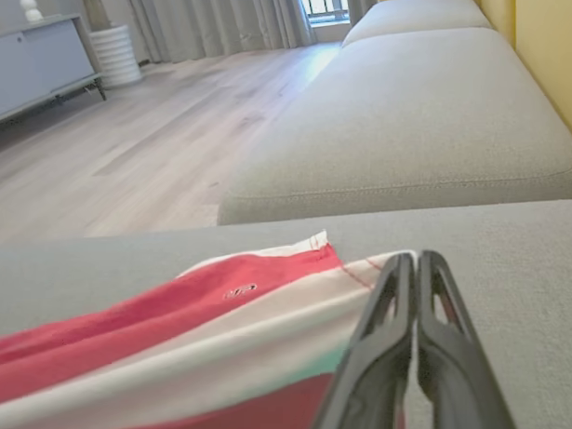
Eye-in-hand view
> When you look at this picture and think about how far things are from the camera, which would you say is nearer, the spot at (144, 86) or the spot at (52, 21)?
The spot at (52, 21).
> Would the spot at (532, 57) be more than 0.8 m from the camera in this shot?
Yes.
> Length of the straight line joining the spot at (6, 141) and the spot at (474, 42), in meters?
2.48 m.
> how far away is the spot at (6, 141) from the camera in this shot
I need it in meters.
2.78 m.
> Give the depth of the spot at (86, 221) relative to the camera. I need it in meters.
1.63 m.
